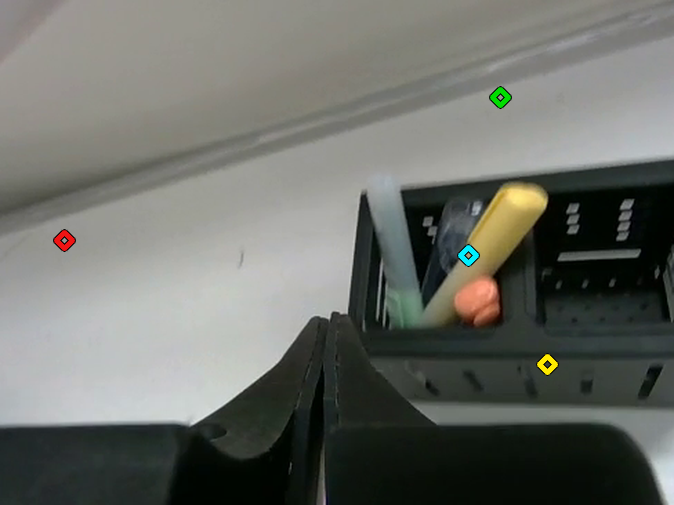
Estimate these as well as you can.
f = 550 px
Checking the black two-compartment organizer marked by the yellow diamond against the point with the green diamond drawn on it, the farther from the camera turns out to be the point with the green diamond drawn on it.
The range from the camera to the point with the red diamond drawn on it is 63.9 cm.
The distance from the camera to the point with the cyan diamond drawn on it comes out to 27.6 cm.
